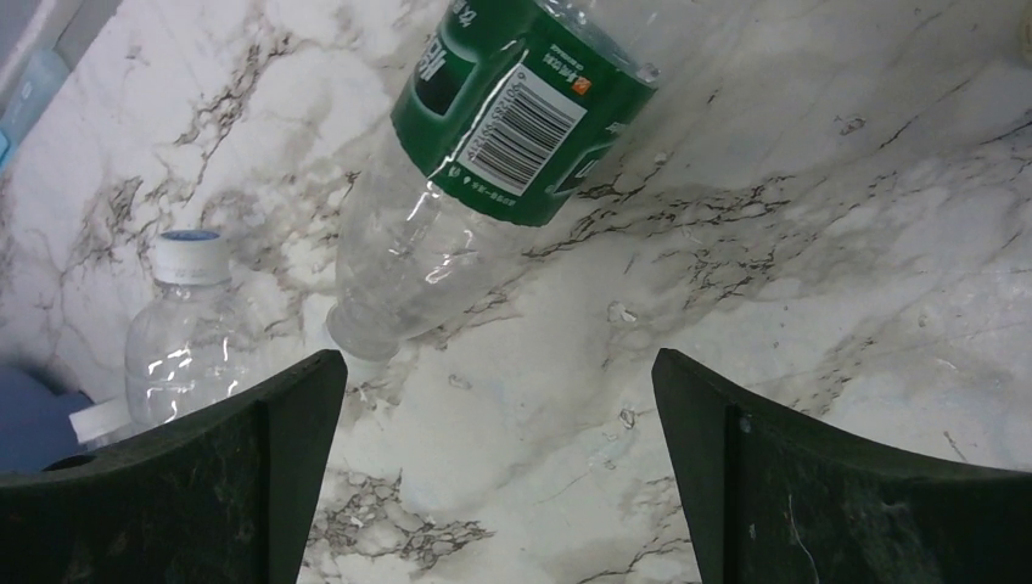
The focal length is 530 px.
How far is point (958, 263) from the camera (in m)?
0.158
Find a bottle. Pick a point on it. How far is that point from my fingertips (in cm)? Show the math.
Where the fingertips would meet: pixel (495, 360), depth ≈ 14.9 cm
Bottle: pixel (191, 343), depth ≈ 29.9 cm
Forward = object depth - fingertip depth = 29.9 - 14.9 = 15.0 cm
Right of the fingertips ≈ -18.1 cm
Down from the fingertips ≈ 0.9 cm
Straight-line distance = √(forward² + right² + down²) = √(15.0² + (-18.1)² + 0.9²) = 23.5 cm
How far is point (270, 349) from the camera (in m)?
0.296
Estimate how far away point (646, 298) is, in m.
0.201
